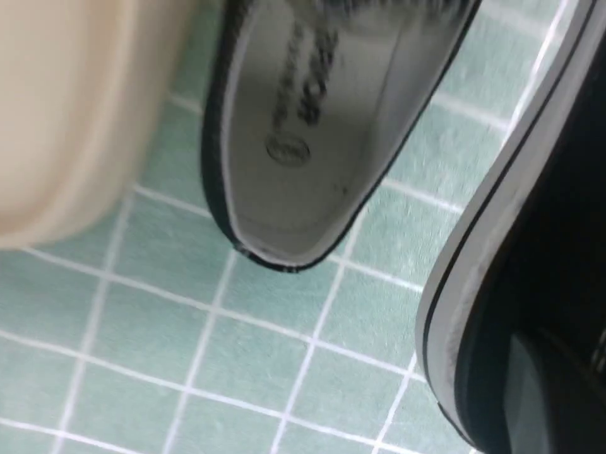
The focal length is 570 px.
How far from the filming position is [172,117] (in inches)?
9.58

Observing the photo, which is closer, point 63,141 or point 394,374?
point 63,141

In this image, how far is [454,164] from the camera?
25.3 centimetres

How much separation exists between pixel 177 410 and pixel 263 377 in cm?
4.3

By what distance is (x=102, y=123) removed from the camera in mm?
204

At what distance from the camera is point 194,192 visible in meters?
0.252

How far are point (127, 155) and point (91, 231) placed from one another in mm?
43

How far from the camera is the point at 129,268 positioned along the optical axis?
0.258m

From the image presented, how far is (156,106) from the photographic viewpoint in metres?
0.237

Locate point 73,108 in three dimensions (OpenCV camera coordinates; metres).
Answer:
(-0.082, -0.043, 0.212)

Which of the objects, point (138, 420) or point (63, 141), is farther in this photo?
point (138, 420)

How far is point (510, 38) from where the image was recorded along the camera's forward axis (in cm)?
24.2

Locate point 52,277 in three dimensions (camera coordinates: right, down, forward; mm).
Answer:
(-109, 22, 257)

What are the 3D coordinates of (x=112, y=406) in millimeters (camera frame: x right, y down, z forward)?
(-88, 84, 270)

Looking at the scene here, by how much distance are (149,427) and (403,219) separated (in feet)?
0.506

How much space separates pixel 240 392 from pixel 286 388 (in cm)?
2.2

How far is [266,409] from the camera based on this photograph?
0.276 m

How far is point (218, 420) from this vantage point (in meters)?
0.275

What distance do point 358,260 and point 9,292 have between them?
0.154 m
